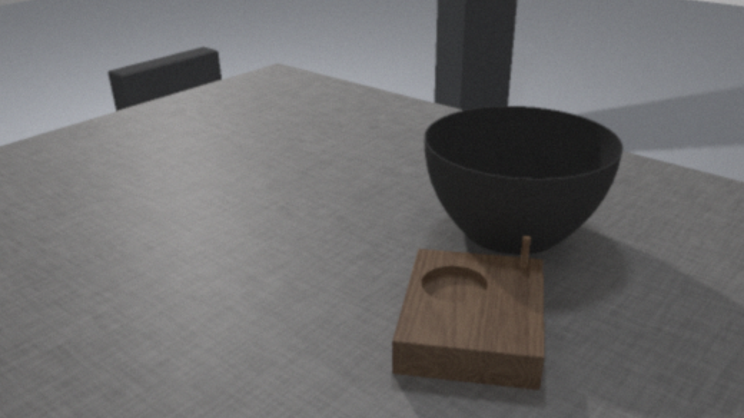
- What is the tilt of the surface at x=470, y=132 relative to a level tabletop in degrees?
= 79
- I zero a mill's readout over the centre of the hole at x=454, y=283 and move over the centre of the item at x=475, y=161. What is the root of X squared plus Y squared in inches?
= 4.5
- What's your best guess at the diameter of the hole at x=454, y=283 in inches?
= 1.5
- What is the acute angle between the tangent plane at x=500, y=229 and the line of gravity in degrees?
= 27
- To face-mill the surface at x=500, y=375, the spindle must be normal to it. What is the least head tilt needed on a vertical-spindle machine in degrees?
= 90
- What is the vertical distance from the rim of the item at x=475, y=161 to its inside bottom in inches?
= 2.5
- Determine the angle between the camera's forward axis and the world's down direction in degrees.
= 63
